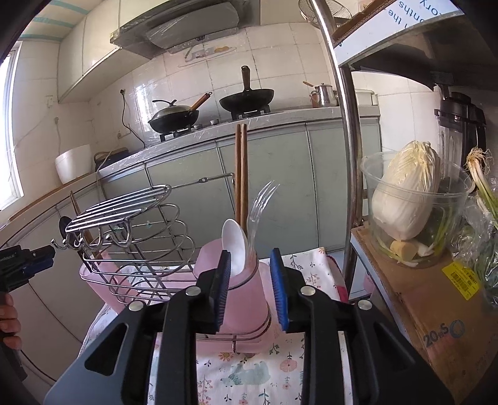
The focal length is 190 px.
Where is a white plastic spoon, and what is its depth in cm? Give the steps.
Location: (234, 246)
Edges: (227, 219), (242, 270)
Apparent size = sqrt((242 - 227)^2 + (270 - 219)^2) = 53 px
Real size: about 4.6 cm
Distance = focal length * real size / apparent size = 190 * 4.6 / 53 = 16.5 cm
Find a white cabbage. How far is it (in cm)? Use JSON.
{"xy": [406, 193], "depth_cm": 21.7}
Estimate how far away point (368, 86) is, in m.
0.686
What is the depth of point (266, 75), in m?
1.143
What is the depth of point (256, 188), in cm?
88.8
